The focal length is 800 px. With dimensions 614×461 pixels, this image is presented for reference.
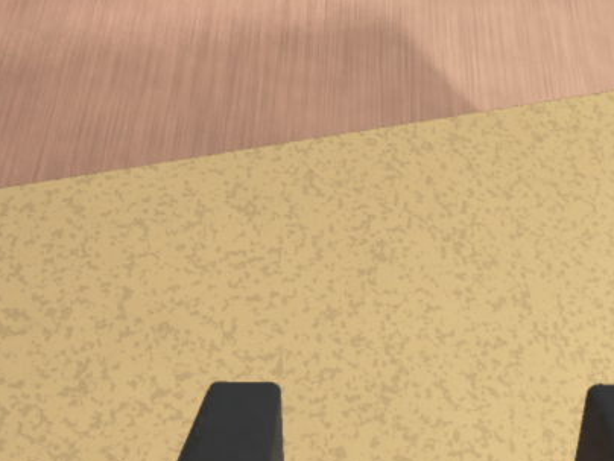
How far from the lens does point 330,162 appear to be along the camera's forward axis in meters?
0.235

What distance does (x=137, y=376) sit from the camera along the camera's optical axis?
193mm

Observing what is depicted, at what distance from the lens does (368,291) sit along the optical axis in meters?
0.214

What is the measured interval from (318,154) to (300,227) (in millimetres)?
26

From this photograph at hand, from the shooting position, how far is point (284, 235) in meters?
0.219

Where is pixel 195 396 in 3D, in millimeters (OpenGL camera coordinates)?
(-27, -39, -192)

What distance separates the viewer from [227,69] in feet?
1.069

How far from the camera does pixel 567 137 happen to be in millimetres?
254

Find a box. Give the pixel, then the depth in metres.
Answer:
[379,353], 0.204 metres

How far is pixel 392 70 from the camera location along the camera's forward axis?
13.33 inches

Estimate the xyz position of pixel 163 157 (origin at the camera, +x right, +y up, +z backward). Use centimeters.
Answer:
(-5.2, 2.6, -29.9)

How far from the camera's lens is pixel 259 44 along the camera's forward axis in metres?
0.335
